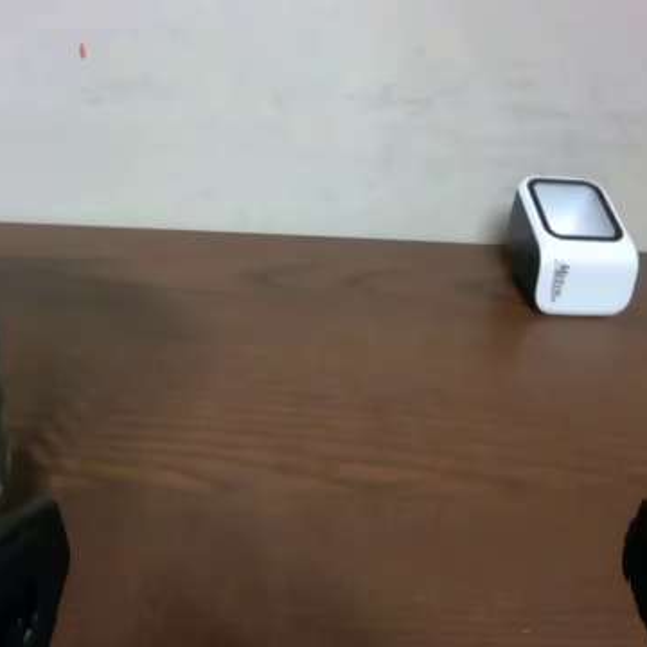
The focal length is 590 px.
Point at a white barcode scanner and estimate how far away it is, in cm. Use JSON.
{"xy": [574, 254], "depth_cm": 47.1}
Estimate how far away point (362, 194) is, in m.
0.58
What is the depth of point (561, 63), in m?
0.53
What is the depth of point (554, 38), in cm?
51.7
